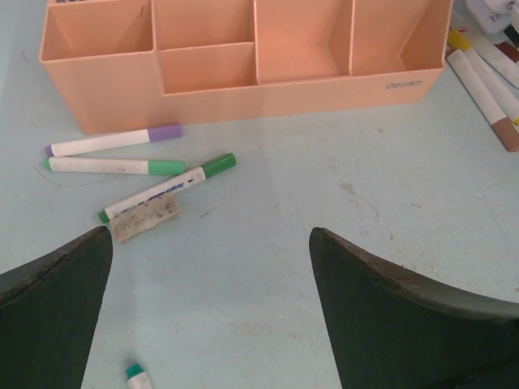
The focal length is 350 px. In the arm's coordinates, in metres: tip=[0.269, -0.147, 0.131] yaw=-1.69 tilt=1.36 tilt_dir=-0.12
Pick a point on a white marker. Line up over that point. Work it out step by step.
White marker: at (105, 142)
Going straight down, the gripper lands at: (211, 296)
Offset right in the picture ≈ -0.092 m
Offset up in the picture ≈ 0.133 m
Picture right, in the arm's axes = (cos(yaw), sin(yaw)) = (cos(-1.69), sin(-1.69)) = (-0.119, -0.993)
Picture up, in the arm's axes = (-sin(yaw), cos(yaw)) = (0.993, -0.119)
Move = offset right · picture right + offset up · picture up = -0.092 · (-0.119, -0.993) + 0.133 · (0.993, -0.119) = (0.143, 0.076) m
New position = tip + move = (0.269, -0.147) + (0.143, 0.076) = (0.412, -0.071) m
Distance to move = √(0.143² + 0.076²) = 0.162 m
Lined up before moving (within 0.02 m)? 0.162 ≥ 0.02, so no
